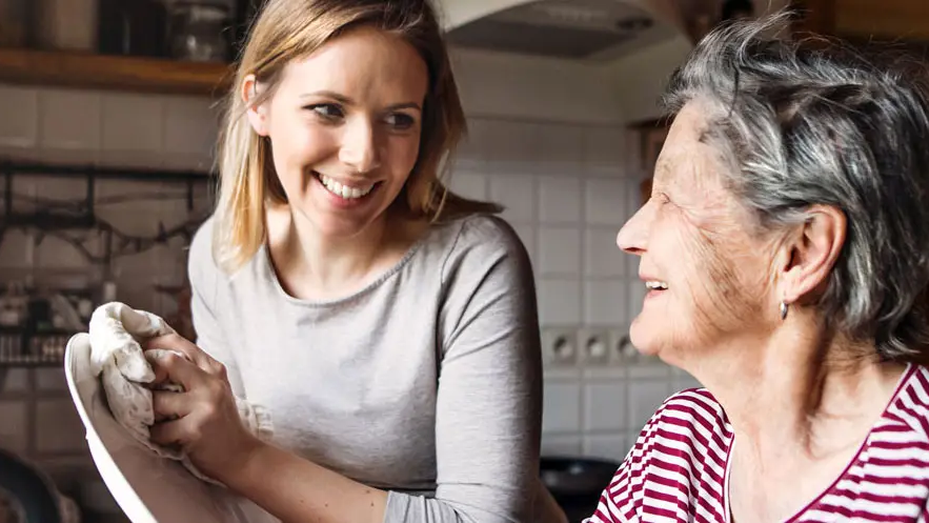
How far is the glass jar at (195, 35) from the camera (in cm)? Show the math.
Endpoints: (168, 27), (229, 27)
True span ≈ 7.3 cm
Apparent span = 229 - 168 = 61 px
Focal length ≈ 1130 px
Depth = focal length × true span / apparent span = 1130 × 7.3 / 61 = 135.2 cm
